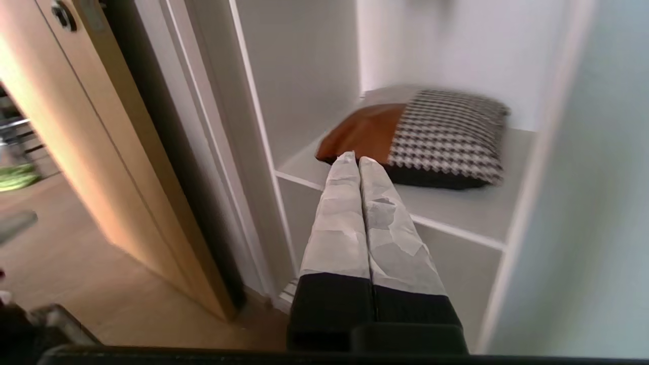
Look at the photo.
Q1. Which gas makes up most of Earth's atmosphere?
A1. Nitrogen

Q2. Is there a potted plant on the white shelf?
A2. No, there is no potted plant on the shelf.

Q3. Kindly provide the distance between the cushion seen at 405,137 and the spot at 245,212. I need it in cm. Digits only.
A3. 45.1

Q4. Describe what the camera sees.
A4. A gripper with two pale, wrapped fingers points toward a white shelving unit that holds a cushion with brown and black-and-white patterned sections. On the left, a light wooden door stands open, with a brown floor visible beyond it.

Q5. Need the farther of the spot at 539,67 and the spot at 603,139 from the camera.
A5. spot at 539,67

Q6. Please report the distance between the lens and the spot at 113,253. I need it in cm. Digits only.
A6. 150.9

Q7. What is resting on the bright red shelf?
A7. The shelf is actually white, and a patterned cushion is resting on it.

